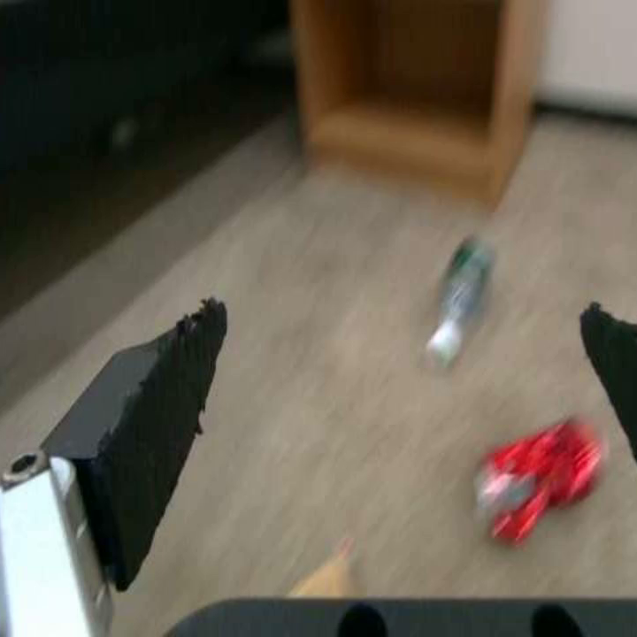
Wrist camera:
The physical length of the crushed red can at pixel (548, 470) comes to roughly 124 mm.
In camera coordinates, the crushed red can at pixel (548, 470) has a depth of 399 mm.
